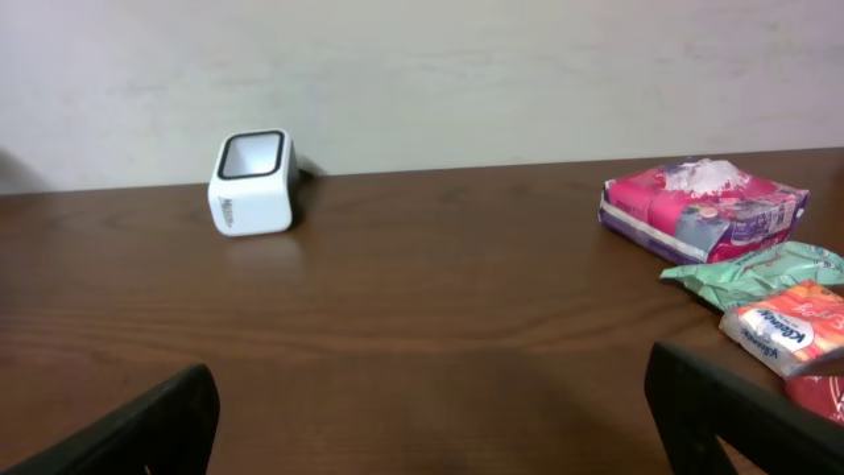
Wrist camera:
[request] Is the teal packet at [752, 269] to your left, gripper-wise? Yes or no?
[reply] No.
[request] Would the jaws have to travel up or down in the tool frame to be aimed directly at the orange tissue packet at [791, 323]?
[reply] Down.
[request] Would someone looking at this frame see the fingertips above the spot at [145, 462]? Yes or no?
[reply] Yes.
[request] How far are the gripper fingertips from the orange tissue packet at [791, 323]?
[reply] 0.308 meters.
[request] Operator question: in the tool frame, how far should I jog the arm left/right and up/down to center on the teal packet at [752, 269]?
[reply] Right 0.254 meters; down 0.087 meters.
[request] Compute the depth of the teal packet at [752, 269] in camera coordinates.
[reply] 0.323 meters.
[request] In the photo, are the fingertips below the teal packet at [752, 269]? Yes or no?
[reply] Yes.
